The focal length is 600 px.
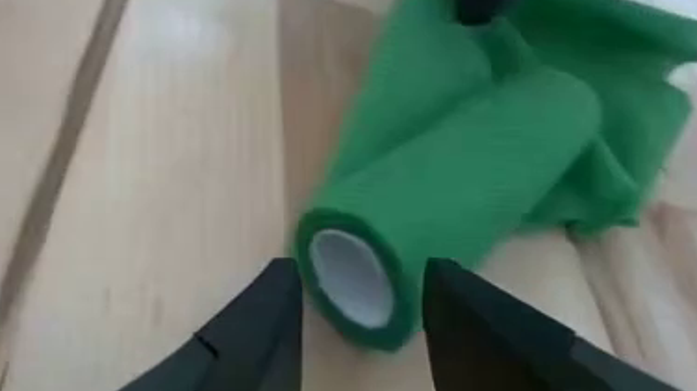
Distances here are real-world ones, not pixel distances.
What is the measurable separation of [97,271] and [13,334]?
1.8 centimetres

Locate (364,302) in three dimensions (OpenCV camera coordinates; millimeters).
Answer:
(3, 22, 125)

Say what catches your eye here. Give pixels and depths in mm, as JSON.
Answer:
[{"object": "pale core", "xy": [353, 282], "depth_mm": 126}]

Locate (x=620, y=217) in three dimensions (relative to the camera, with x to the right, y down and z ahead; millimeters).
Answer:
(83, 7, 189)

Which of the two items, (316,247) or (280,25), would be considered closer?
(316,247)

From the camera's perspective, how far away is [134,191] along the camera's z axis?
0.413 ft

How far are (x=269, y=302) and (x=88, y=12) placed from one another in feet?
0.35

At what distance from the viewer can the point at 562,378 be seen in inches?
2.59

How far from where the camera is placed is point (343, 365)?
0.13m

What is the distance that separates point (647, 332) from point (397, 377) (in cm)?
9.2

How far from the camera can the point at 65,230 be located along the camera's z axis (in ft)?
0.37

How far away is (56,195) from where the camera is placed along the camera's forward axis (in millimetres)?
117

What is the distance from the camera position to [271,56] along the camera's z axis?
173mm

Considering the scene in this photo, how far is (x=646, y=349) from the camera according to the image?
0.18 metres

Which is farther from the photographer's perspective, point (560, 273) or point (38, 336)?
point (560, 273)

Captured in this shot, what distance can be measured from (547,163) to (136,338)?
0.10 meters

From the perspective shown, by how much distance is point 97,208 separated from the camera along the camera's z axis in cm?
11.9
